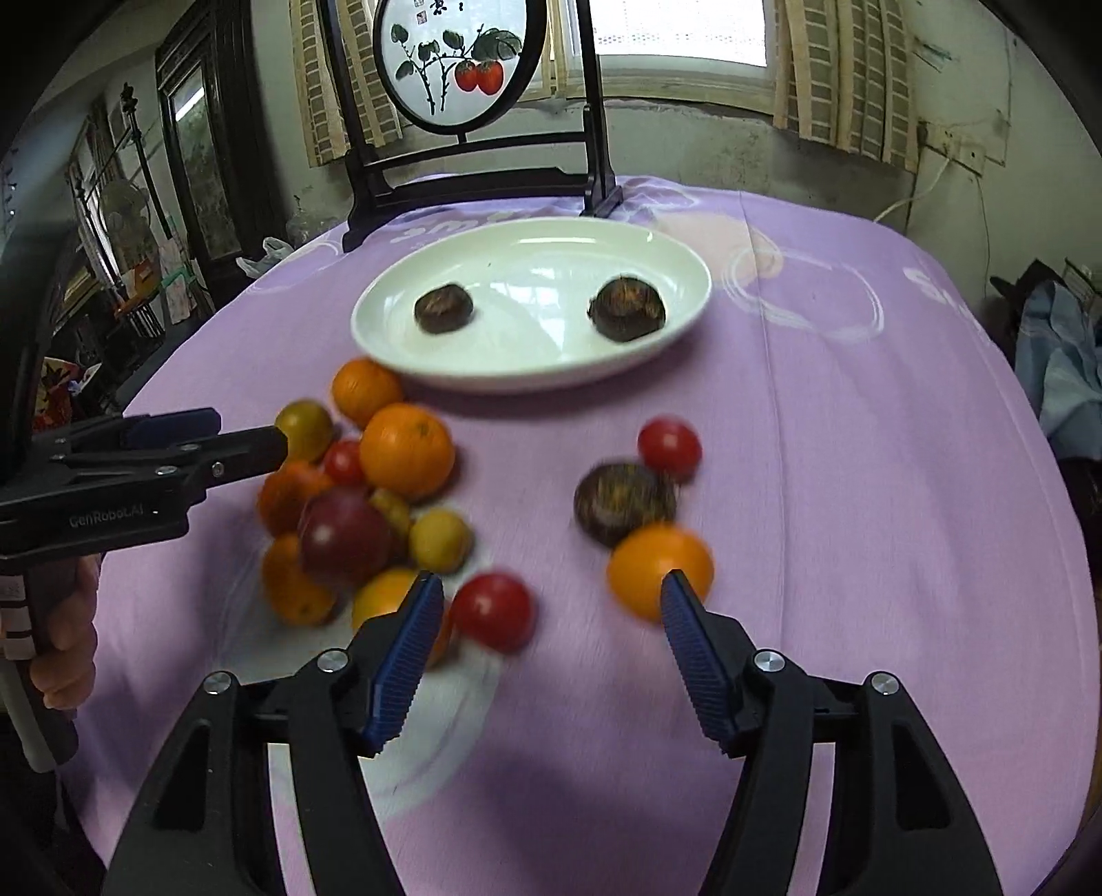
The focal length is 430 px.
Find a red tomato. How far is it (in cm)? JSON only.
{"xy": [491, 608], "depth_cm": 13.8}
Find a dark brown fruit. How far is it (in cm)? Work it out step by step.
Location: (621, 495)
Edge pixels: (576, 519), (669, 477)
Size in the image = sqrt((669 - 576)**2 + (519 - 477)**2) = 102 px
Actual size ~ 4.2 cm
Distance from the camera = focal length * actual size / size in the image = 430 * 4.2 / 102 = 17.7 cm
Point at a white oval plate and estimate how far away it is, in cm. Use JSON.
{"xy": [529, 275], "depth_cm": 32.6}
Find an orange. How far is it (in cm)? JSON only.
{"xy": [660, 548], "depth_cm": 13.9}
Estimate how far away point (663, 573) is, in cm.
13.5
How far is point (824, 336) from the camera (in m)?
0.24
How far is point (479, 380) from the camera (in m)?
0.20
